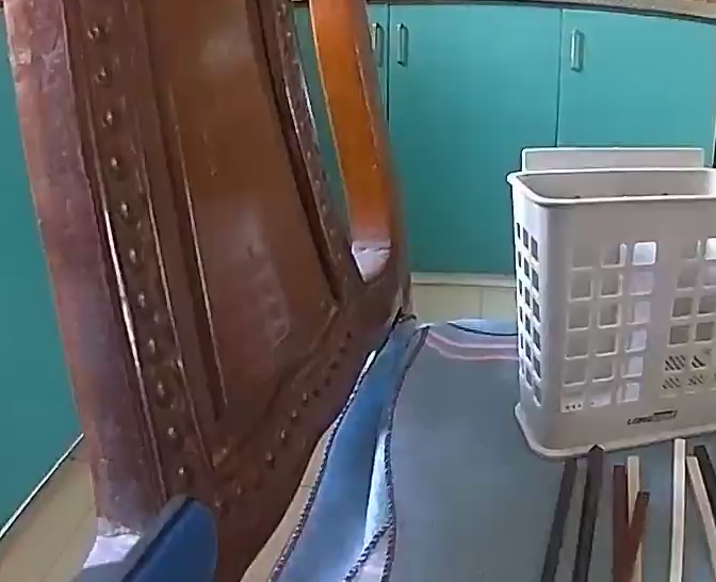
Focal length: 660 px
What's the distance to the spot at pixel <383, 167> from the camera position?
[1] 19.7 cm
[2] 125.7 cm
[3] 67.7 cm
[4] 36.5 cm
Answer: [4] 36.5 cm
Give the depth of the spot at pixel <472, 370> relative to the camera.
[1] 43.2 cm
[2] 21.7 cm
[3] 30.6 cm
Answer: [1] 43.2 cm
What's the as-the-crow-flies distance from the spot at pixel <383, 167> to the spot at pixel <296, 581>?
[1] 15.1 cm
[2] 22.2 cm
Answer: [2] 22.2 cm
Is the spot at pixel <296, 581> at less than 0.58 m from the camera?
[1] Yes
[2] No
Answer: [1] Yes
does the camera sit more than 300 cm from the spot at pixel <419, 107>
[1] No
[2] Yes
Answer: [1] No
